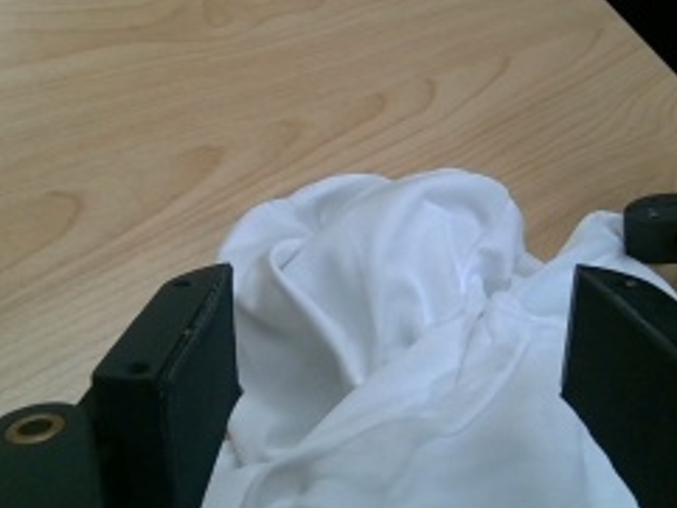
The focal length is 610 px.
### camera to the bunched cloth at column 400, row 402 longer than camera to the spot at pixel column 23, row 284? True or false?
False

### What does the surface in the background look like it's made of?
It looks like light-coloured wood or a wood-grain laminate.

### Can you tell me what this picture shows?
A robot gripper's two dark jaws are positioned on either side of a bunched-up white cloth lying on a light wood-grain surface.

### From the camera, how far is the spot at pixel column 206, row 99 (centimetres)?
Approx. 21.5 centimeters

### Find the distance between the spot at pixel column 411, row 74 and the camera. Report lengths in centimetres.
Approx. 27.5 centimeters

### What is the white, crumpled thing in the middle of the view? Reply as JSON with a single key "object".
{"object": "cloth"}

